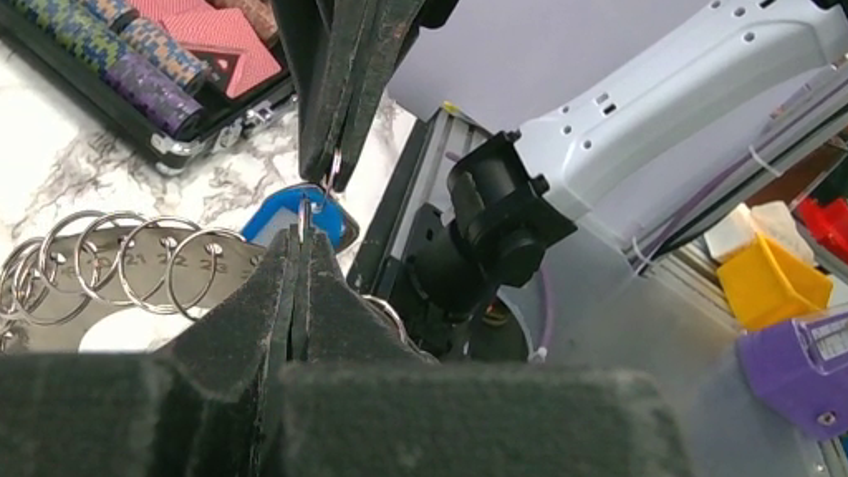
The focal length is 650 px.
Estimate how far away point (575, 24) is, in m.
0.690
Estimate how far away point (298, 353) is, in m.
0.082
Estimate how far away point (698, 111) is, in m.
0.392
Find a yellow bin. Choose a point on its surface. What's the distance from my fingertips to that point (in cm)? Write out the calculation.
Where the fingertips would meet: at (302, 248), depth ≈ 14.9 cm
Yellow bin: at (769, 287), depth ≈ 79.4 cm
Forward = object depth - fingertip depth = 79.4 - 14.9 = 64.5 cm
Right of the fingertips ≈ 54.9 cm
Down from the fingertips ≈ 13.0 cm
Straight-line distance = √(forward² + right² + down²) = √(64.5² + 54.9² + 13.0²) = 85.7 cm
